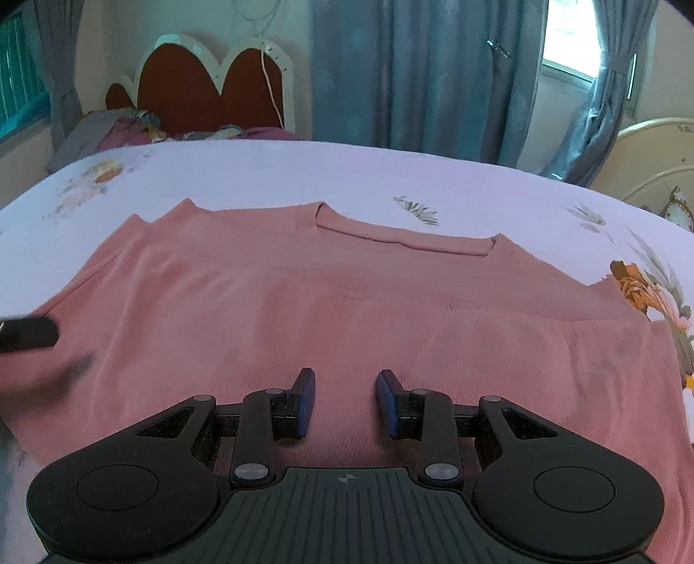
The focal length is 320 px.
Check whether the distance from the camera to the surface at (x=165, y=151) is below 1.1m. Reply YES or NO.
YES.
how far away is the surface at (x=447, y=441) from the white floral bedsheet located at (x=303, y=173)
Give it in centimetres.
Roughly 36.6cm.
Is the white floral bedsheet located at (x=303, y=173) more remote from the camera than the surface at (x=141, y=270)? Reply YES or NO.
YES.
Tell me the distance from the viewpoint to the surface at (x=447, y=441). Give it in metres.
Somewhere near 0.068m.
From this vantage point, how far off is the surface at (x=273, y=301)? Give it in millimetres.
188mm from the camera.
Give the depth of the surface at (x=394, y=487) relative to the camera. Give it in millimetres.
It's about 53mm away.
